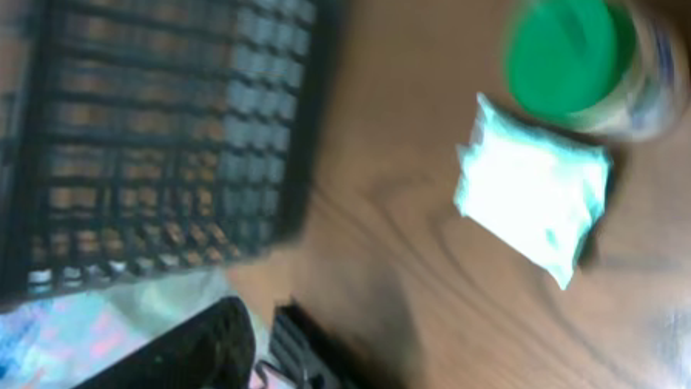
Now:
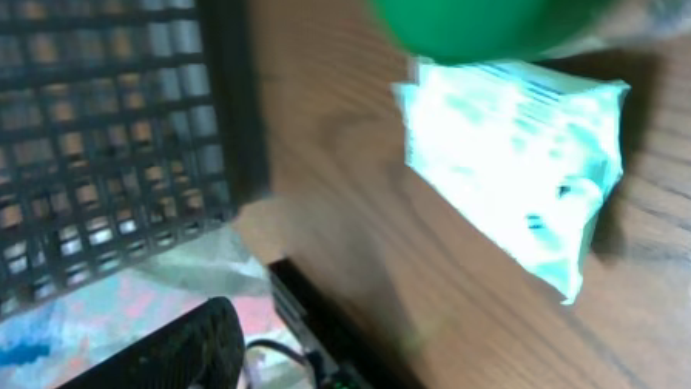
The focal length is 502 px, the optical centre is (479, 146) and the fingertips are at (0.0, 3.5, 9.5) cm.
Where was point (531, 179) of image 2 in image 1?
[551, 204]
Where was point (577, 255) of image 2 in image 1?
[570, 262]
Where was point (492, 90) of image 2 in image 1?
[531, 147]
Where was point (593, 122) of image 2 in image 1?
[591, 171]
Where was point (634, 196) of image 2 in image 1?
[609, 230]
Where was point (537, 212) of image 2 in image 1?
[551, 227]
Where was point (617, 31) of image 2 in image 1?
[615, 125]
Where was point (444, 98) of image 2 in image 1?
[497, 153]
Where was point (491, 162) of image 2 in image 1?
[525, 190]
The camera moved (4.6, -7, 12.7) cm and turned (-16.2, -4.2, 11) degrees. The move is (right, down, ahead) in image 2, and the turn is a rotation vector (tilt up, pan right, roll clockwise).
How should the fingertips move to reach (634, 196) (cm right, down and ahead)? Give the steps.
In image 1: (609, 230)
Lens distortion: small
Corrected for the turn = (609, 230) rotated by (16.2, 4.2, -11) degrees = (649, 57)
Disparity in y = 57 - 196 = -139 px
Pixels from centre = 57 - 146 = -89 px
Depth = (focal length * move down - pixels from centre * move ahead) / disparity = (502 * (-7) - (-89) * 12.7) / (-139) = (-3514 - (-1130.3)) / (-139) = -2383.7 / (-139) = 17.1 cm
Right of the camera = (x - centre x) * depth / focal length = (634 - 479) * 17.1 / 502 = 5.3 cm
Down from the camera = (y - centre y) * depth / focal length = (196 - 146) * 17.1 / 502 = 1.7 cm
Offset = (right, down, depth) - fingertips = (5.3, 1.7, 17.1) - (0.0, 3.5, 9.5) = (5.3, -1.8, 7.6) cm
Between the fingers? no
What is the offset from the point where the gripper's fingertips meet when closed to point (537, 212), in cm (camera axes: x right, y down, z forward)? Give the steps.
In image 1: (551, 227)
Lens distortion: small
Corrected for the turn = (551, 227) rotated by (16.2, 4.2, -11) degrees = (590, 66)
Disparity in y = 66 - 212 = -146 px
Pixels from centre = 66 - 146 = -80 px
Depth = (focal length * move down - pixels from centre * move ahead) / disparity = (502 * (-7) - (-80) * 12.7) / (-146) = (-3514 - (-1016)) / (-146) = -2498 / (-146) = 17.1 cm
Right of the camera = (x - centre x) * depth / focal length = (537 - 479) * 17.1 / 502 = 2.0 cm
Down from the camera = (y - centre y) * depth / focal length = (212 - 146) * 17.1 / 502 = 2.2 cm
Offset = (right, down, depth) - fingertips = (2.0, 2.2, 17.1) - (0.0, 3.5, 9.5) = (2.0, -1.3, 7.6) cm
Between the fingers? no
